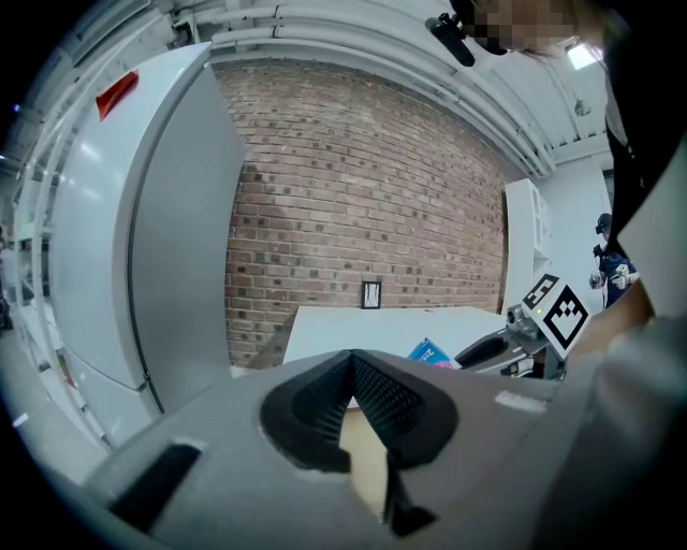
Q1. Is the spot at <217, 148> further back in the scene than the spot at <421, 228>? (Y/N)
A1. N

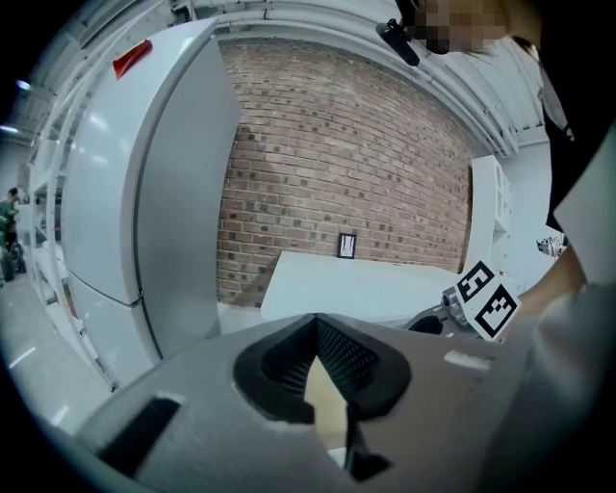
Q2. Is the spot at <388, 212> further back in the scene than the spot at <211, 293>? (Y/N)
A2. Y

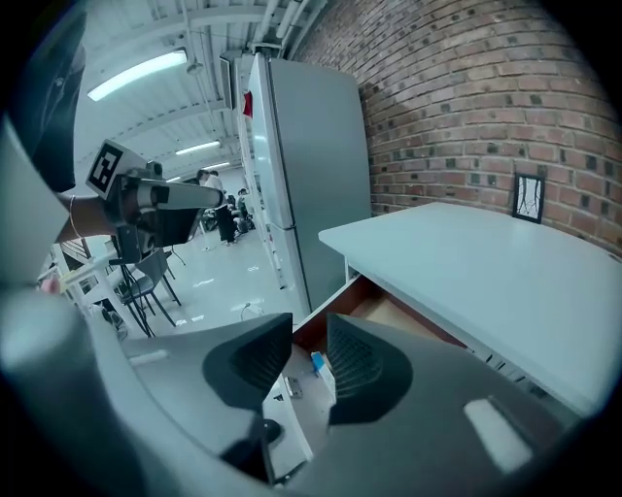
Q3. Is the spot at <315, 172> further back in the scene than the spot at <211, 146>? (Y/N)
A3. N

